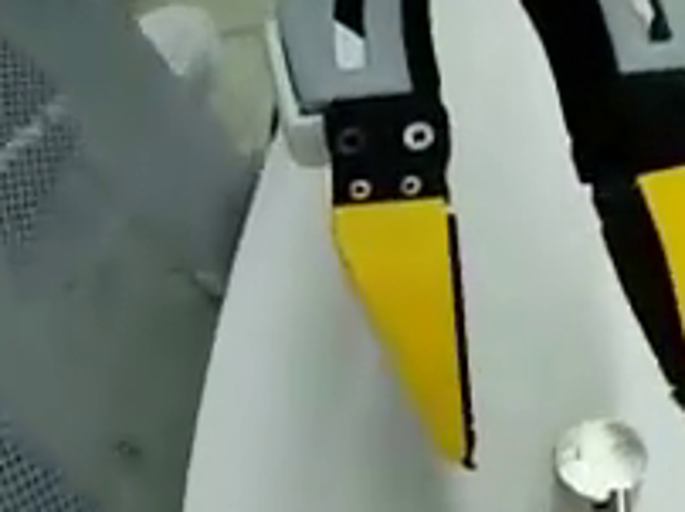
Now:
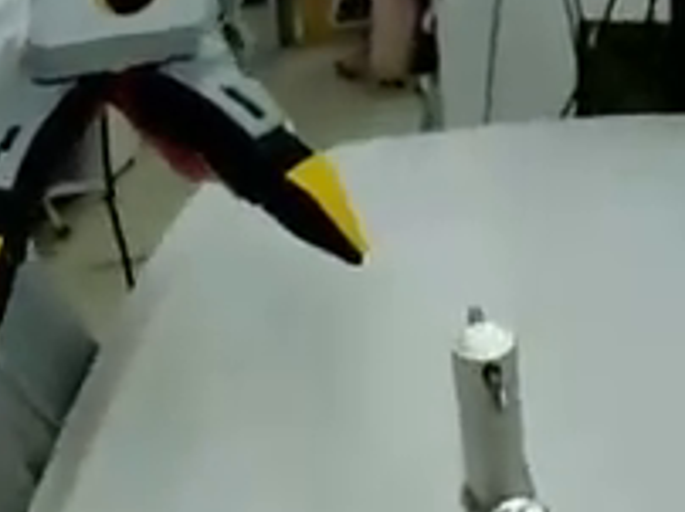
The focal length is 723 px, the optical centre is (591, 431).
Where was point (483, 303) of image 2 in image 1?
out of view
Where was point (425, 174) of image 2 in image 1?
hidden
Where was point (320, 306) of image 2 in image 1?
[540, 149]
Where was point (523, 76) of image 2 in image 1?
out of view
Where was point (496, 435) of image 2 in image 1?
out of view
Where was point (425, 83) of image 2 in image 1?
out of view
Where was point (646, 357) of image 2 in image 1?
out of view
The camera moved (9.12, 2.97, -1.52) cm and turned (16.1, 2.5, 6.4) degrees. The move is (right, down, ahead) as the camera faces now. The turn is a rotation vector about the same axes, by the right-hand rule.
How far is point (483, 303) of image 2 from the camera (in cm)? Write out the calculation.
In image 1: out of view, so can't triangulate
Estimated depth ≈ 34.6 cm
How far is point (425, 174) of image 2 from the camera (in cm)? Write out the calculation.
In image 1: hidden, so can't triangulate
Estimated depth ≈ 48.5 cm
